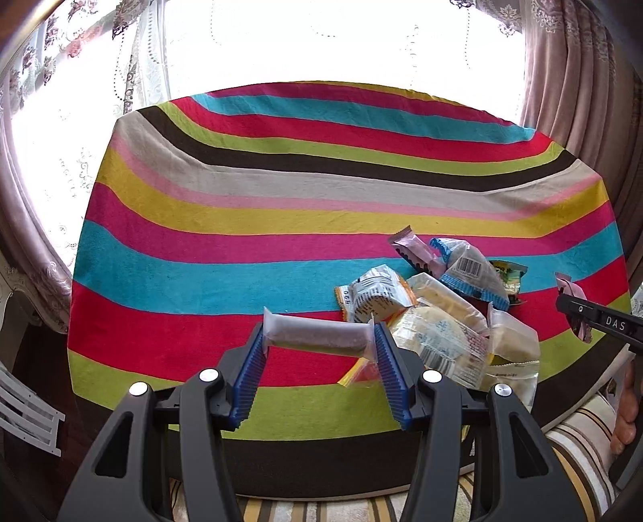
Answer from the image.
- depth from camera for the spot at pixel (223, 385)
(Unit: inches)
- About 2.8 inches from the camera.
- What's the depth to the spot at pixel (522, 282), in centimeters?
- The spot at pixel (522, 282) sits about 24.4 centimeters away.
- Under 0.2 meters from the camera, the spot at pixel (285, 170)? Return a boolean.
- False
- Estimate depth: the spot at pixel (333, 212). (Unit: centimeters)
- Somewhere near 32.1 centimeters.
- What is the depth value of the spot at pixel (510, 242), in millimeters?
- Around 302 millimeters.
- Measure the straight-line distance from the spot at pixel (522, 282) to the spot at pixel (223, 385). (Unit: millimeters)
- Close to 340 millimeters.
